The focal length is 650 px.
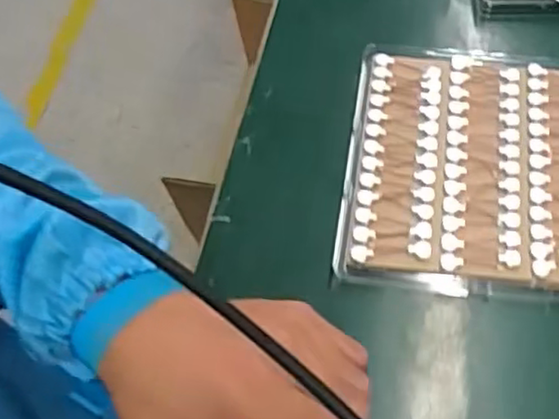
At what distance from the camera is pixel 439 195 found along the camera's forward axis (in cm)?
37.3

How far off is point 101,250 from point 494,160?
0.225 m

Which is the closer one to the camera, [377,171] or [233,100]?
[377,171]

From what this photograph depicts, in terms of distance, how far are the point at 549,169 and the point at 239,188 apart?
0.191 meters

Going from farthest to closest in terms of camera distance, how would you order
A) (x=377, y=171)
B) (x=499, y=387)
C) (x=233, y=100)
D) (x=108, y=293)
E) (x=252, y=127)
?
(x=233, y=100)
(x=252, y=127)
(x=377, y=171)
(x=499, y=387)
(x=108, y=293)

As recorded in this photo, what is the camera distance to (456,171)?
379 mm

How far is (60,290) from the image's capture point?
300 millimetres

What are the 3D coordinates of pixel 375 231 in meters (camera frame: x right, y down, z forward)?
(0.055, 0.013, 0.367)

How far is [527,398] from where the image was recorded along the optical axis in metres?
0.329

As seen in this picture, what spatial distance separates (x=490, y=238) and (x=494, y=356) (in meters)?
0.066

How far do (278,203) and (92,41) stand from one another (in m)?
1.217

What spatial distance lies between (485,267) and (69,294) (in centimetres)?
20.9

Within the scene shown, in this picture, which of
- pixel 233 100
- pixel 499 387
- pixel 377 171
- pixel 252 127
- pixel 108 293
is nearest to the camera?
pixel 108 293

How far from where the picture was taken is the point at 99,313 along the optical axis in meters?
0.297

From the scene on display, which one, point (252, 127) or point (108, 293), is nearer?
point (108, 293)

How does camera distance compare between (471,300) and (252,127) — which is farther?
(252,127)

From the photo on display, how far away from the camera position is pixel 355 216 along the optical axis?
372 millimetres

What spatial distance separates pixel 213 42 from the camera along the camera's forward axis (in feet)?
4.786

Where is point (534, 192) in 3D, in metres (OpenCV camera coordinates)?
(0.150, -0.010, 0.367)

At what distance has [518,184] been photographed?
1.215 feet

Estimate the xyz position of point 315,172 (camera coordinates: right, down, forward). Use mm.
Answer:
(24, -23, 412)

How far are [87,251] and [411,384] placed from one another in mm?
176

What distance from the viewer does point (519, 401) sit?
0.329m
